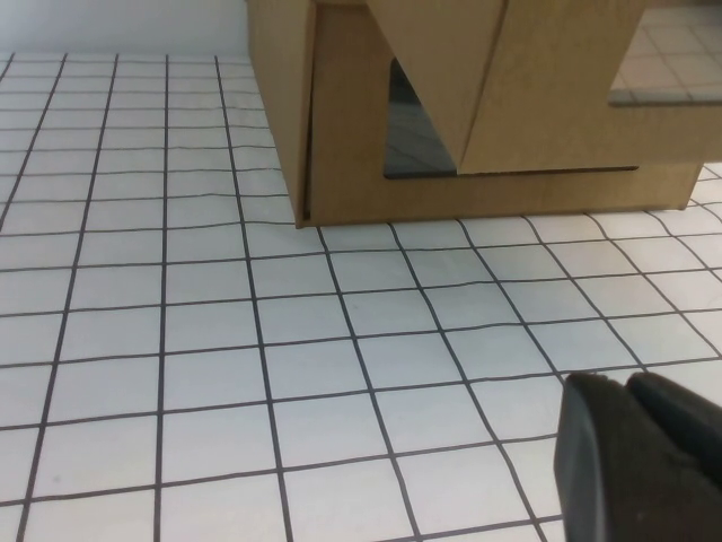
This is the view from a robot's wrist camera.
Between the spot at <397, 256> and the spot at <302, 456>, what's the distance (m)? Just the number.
0.153

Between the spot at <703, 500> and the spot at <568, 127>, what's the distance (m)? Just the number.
0.161

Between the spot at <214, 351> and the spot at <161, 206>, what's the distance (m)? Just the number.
0.136

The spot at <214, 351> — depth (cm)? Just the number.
31.6

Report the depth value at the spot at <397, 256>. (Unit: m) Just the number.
0.392

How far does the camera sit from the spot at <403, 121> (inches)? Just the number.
14.9

